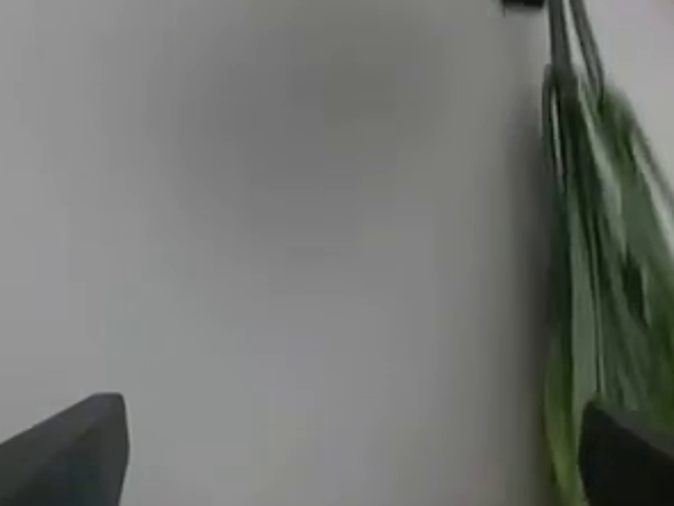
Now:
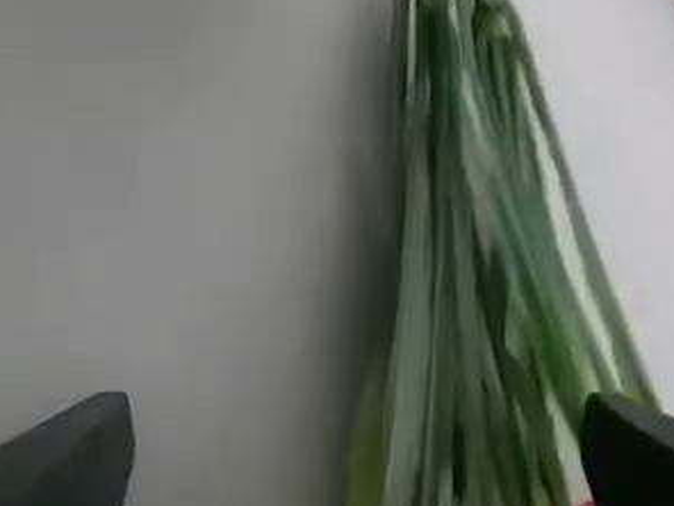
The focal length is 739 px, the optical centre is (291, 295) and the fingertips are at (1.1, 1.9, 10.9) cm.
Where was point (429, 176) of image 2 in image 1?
[581, 211]
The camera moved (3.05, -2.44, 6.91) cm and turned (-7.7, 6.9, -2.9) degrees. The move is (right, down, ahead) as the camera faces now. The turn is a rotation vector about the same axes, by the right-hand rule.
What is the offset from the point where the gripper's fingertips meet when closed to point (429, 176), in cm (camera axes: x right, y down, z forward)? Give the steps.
Same point in image 1: (581, 211)
Lens distortion: small
With the camera's turn undone = (581, 211) rotated by (7.7, -6.9, 2.9) degrees = (494, 126)
Parallax in x = 494 - 429 = 65 px
Pixels from centre = 494 - 291 = 203 px
Depth = (focal length * move right - pixels from centre * move ahead) / parallax = (739 * 3.05 - 203 * 6.91) / 65 = (2253.95 - 1402.73) / 65 = 851.22 / 65 = 13.1 cm
Right of the camera = (x - centre x) * depth / focal length = (429 - 291) * 13.1 / 739 = 2.4 cm
Down from the camera = (y - centre y) * depth / focal length = (176 - 295) * 13.1 / 739 = -2.1 cm
Offset = (right, down, depth) - fingertips = (2.4, -2.1, 13.1) - (1.1, 1.9, 10.9) = (1.3, -4.0, 2.2) cm
Is that point where the fingertips would close? no
